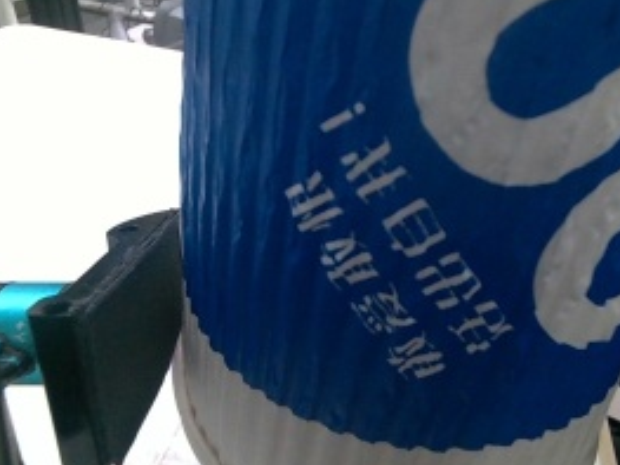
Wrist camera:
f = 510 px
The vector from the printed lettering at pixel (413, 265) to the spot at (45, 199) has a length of 31 centimetres.
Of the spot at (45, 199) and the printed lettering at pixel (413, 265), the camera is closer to the printed lettering at pixel (413, 265).
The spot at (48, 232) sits 29 centimetres from the camera.
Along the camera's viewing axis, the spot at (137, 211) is 31 centimetres out.
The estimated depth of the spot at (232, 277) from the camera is 6 centimetres.
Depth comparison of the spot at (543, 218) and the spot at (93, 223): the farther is the spot at (93, 223).
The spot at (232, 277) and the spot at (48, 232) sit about 26 centimetres from each other.
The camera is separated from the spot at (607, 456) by 20 centimetres.
